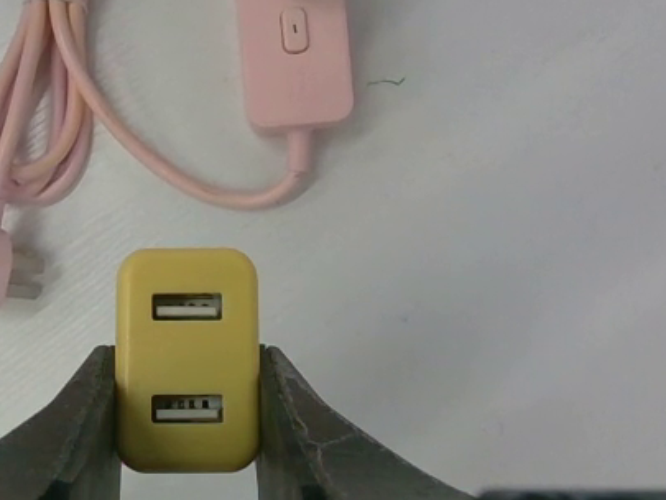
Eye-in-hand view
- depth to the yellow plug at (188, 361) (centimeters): 12.1
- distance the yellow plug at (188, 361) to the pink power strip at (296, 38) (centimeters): 20.2
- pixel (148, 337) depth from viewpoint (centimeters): 12.0
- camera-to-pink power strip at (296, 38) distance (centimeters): 29.4
